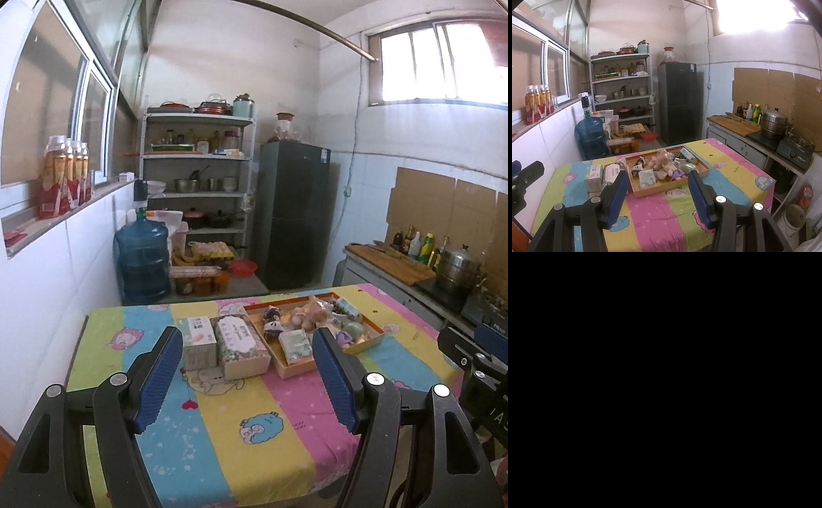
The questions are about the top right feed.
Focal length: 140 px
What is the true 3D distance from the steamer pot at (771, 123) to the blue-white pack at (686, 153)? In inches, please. about 32.8 in
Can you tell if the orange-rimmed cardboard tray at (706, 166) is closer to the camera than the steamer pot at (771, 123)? yes
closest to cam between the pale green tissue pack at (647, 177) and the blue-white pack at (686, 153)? the pale green tissue pack
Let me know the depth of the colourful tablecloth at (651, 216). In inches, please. about 12.8 in
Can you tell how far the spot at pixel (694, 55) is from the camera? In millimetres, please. about 2403 mm
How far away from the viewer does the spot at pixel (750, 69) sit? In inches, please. about 52.7 in
